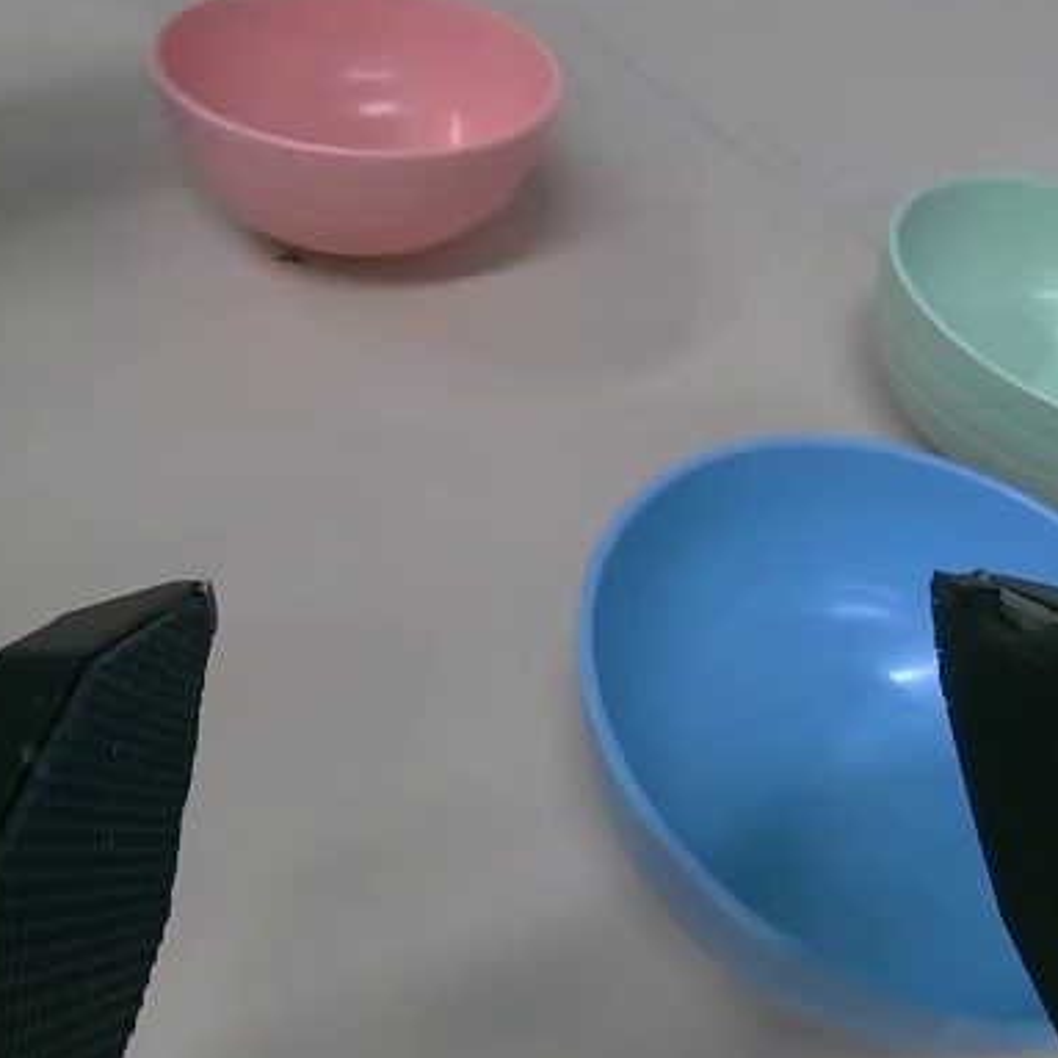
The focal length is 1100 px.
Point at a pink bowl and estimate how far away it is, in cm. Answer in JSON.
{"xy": [366, 117], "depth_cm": 41.0}
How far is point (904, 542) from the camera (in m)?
0.259
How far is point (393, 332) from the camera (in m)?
0.347
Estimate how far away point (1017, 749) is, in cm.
8.4
